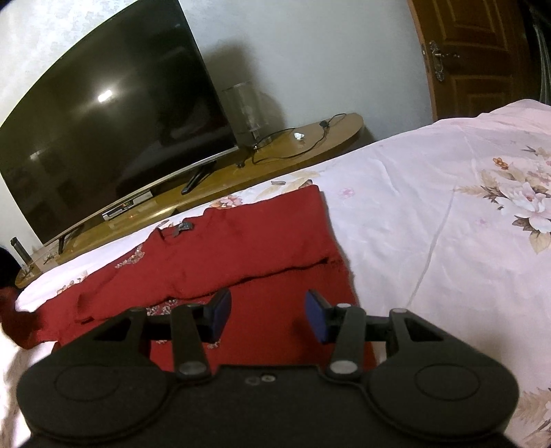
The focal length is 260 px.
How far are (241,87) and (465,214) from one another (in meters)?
0.868

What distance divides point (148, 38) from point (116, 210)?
0.700 m

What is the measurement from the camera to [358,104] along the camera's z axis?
1.012 m

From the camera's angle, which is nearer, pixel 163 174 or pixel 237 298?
pixel 237 298

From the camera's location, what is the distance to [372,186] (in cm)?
34.7

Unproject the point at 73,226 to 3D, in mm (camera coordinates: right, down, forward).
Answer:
(-946, -43, 945)

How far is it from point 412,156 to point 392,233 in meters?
0.208

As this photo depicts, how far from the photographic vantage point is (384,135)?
109.6 cm

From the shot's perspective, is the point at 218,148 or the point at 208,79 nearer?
the point at 208,79

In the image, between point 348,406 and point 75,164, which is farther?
point 75,164

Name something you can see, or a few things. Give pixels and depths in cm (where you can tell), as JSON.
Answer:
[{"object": "wooden door", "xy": [478, 51]}, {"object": "pink floral bedsheet", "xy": [430, 214], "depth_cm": 26.4}, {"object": "large dark television", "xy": [114, 137], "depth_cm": 76.7}, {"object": "long wooden stand", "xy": [295, 145], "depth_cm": 86.7}, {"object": "glass lamp", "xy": [246, 110]}, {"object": "dark red garment", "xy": [248, 248], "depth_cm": 32.1}]

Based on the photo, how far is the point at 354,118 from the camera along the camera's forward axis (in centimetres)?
95.1

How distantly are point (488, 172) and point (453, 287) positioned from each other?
8.97 inches

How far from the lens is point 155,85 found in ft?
2.264

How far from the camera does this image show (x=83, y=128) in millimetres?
717

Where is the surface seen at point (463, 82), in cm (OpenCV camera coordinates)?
(88.5, -70.9, 77.4)

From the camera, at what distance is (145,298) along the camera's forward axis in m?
0.299

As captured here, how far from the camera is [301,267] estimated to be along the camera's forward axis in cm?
26.1
